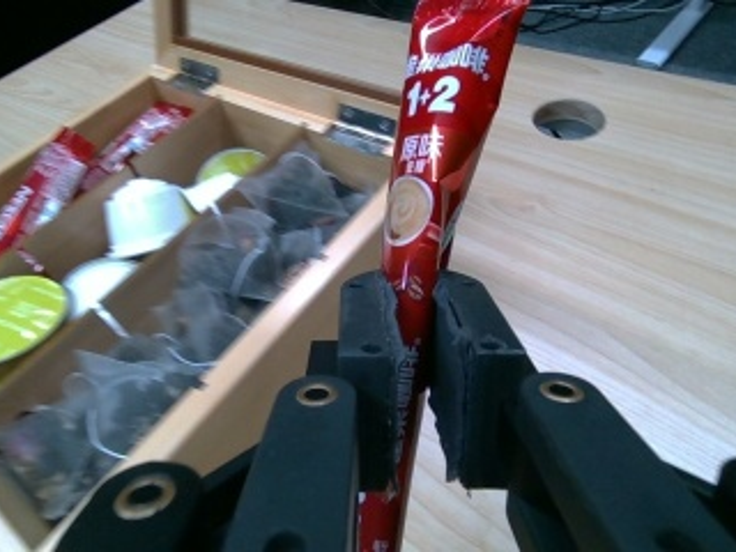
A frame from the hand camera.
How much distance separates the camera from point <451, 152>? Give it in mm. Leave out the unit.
91
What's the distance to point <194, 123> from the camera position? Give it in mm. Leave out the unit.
292
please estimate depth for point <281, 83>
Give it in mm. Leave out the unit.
283
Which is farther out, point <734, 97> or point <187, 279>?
point <734, 97>
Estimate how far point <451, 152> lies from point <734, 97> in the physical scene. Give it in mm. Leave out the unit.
371
